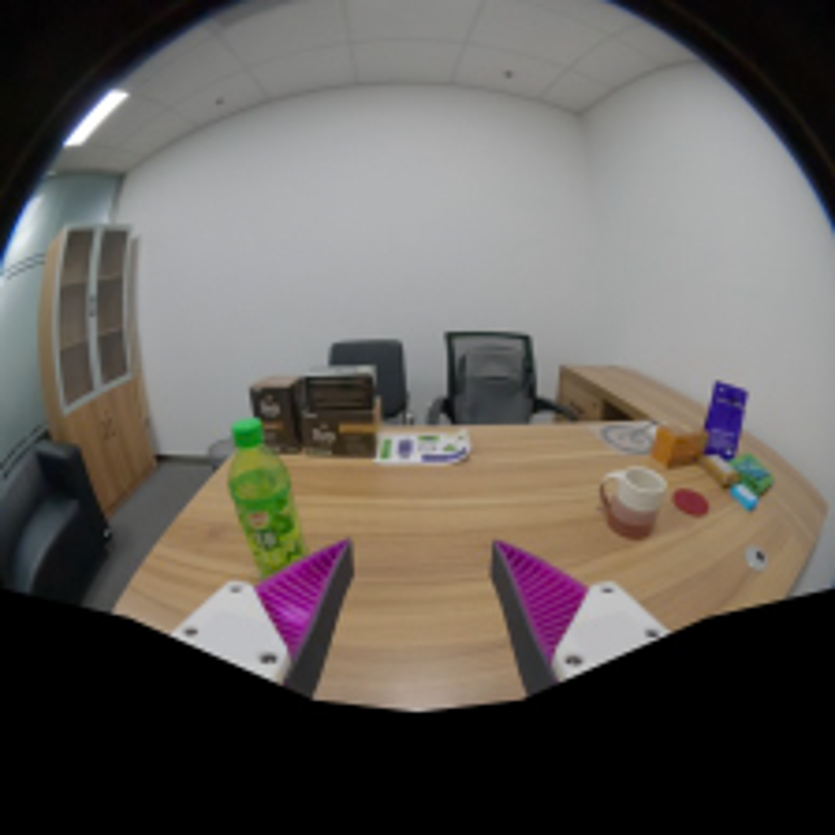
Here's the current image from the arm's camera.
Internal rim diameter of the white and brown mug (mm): 64 millimeters
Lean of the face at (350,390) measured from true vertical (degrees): 5°
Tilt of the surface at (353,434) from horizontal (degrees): 88°
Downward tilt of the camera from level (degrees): 21°
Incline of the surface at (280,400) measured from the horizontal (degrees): 87°
